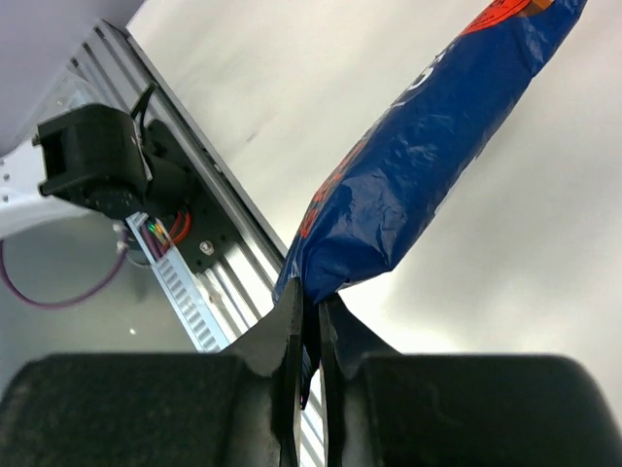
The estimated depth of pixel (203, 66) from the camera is 455 millimeters.
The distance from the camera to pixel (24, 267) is 554 millimeters.
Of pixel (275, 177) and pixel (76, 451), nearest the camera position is pixel (76, 451).
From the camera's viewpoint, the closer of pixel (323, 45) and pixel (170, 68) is pixel (323, 45).
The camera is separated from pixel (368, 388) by 41 millimeters.
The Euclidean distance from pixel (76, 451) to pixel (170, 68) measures 531 millimeters.
